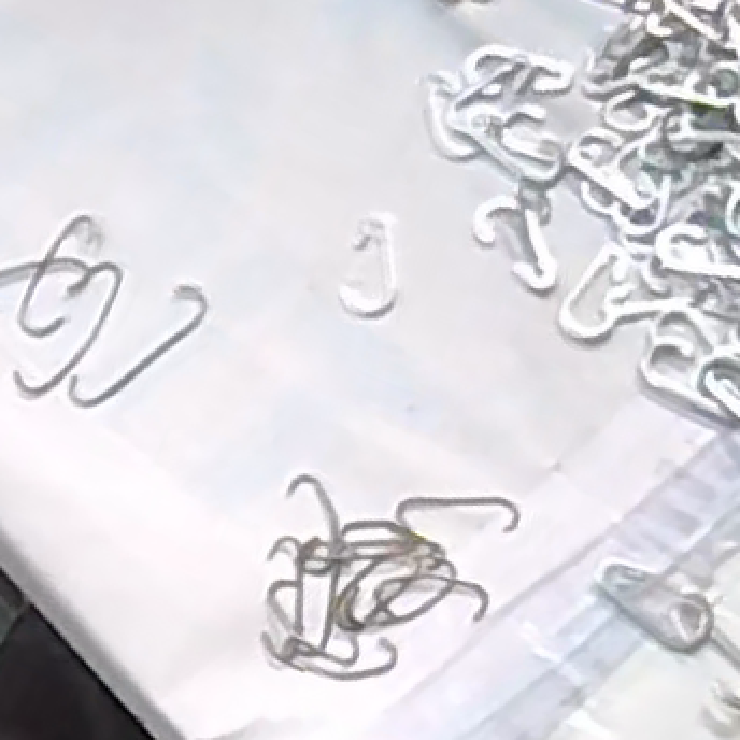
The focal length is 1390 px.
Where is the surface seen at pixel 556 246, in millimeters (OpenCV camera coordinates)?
(61, -40, 463)

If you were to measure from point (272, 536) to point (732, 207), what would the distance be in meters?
0.188

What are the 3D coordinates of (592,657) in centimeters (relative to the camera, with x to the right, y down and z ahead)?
(6.5, 8.4, 40.2)

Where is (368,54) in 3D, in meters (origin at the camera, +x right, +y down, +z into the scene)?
(-0.001, -0.110, 0.496)

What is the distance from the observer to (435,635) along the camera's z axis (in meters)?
0.402

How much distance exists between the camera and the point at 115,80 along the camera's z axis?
49.4cm

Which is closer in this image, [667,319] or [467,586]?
[467,586]

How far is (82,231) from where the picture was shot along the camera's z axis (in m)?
0.461

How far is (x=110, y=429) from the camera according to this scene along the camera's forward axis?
429mm

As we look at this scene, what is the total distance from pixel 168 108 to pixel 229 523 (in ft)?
0.508

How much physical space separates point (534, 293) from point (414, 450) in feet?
0.226

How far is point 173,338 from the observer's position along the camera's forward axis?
0.443m

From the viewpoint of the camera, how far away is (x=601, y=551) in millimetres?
418

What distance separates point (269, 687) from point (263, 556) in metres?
0.040

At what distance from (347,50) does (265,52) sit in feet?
0.094

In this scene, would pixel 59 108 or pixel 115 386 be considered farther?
pixel 59 108

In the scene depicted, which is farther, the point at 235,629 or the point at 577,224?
the point at 577,224

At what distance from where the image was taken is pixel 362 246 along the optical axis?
1.514 feet

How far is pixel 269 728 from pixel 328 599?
0.134ft

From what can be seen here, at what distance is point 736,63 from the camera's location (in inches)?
19.20

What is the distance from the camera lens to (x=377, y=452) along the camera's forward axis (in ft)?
1.407
